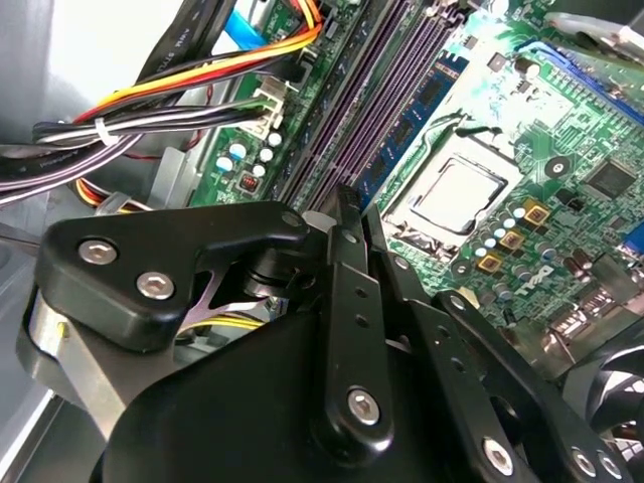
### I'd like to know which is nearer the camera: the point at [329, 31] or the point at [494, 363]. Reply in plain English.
Going with the point at [494, 363].

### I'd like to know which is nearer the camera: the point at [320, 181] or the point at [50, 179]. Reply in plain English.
Going with the point at [50, 179].

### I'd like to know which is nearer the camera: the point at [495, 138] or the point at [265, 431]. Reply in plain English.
Going with the point at [265, 431].

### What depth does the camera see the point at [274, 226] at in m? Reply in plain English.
The camera is 0.112 m from the point at [274, 226].

